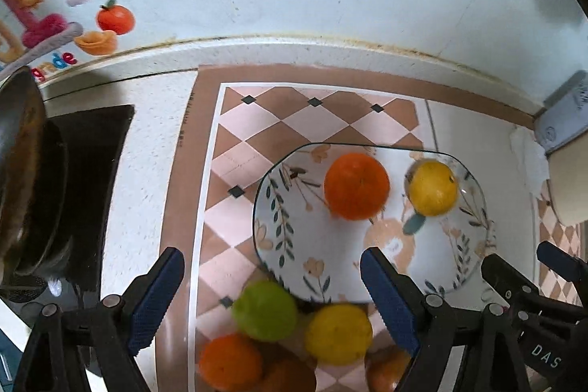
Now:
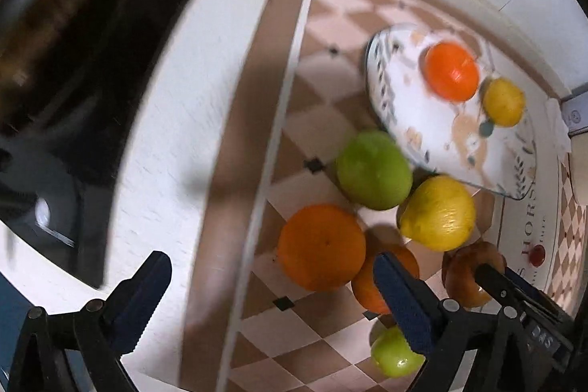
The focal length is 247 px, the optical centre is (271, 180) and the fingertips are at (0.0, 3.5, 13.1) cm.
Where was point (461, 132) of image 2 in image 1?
[378, 240]
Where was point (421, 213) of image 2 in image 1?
[308, 343]
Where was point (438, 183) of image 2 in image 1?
[323, 317]
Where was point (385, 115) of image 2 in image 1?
[279, 255]
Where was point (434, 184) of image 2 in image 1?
[318, 319]
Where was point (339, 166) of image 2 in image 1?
[234, 312]
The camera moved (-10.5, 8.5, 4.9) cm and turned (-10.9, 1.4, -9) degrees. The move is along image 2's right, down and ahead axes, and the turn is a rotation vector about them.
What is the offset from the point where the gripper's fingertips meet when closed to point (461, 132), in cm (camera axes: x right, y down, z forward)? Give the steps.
In image 1: (378, 240)
Lens distortion: too large to triangulate
Estimated depth: about 20.2 cm
Right of the camera: about 20.3 cm
Down from the camera: about -5.1 cm
Offset = (right, down, depth) - fingertips = (20.3, -5.1, 20.2) - (0.0, 3.5, 13.1) = (20.3, -8.6, 7.1) cm
If I closed now, would that point be between the fingertips? no
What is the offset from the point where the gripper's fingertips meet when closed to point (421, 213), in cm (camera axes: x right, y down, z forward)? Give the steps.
In image 1: (308, 343)
Lens distortion: too large to triangulate
Estimated depth: about 16.0 cm
Right of the camera: about 11.3 cm
Down from the camera: about 2.5 cm
Offset = (right, down, depth) - fingertips = (11.3, 2.5, 16.0) - (0.0, 3.5, 13.1) = (11.3, -1.0, 2.9) cm
If I closed now, would that point be between the fingertips? no
